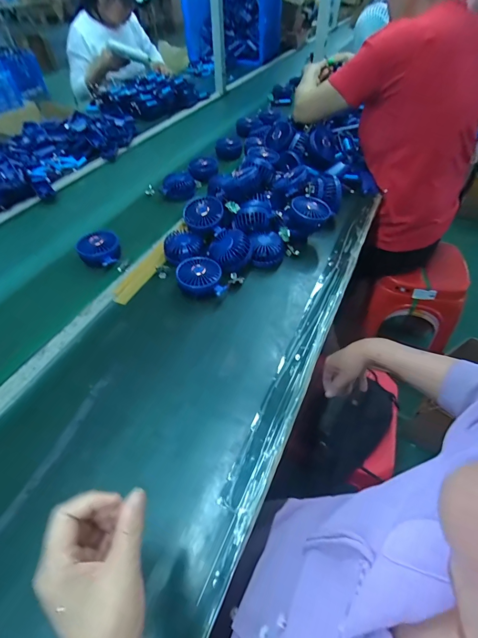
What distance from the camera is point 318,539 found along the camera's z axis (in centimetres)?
29.2

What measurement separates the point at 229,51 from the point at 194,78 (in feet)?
0.727

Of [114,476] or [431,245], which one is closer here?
[114,476]

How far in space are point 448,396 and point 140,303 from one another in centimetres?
53.6

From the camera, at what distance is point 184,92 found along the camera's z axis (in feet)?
4.135

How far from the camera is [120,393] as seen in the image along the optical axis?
1.741 ft

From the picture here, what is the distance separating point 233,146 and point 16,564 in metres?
1.039

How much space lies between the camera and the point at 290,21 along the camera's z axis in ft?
5.586

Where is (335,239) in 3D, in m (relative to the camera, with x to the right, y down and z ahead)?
(0.224, -0.184, 0.773)

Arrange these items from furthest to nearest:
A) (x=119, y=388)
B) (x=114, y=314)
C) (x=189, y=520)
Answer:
(x=114, y=314) > (x=119, y=388) > (x=189, y=520)

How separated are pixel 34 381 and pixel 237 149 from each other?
83.7 centimetres

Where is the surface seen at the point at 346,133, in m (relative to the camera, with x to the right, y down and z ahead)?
(0.317, -0.547, 0.986)

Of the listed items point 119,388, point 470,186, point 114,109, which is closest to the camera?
point 119,388

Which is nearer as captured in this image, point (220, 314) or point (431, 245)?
point (220, 314)

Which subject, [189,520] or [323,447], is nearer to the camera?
[189,520]

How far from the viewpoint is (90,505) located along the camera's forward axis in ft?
0.883

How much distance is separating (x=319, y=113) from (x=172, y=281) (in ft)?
2.367

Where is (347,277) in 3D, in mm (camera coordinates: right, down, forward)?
(226, -86, 698)

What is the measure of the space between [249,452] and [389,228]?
77.5 centimetres

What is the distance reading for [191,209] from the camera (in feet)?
2.286

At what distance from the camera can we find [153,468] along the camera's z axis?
44.8 centimetres

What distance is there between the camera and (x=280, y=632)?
26.1 cm

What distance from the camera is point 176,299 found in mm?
664
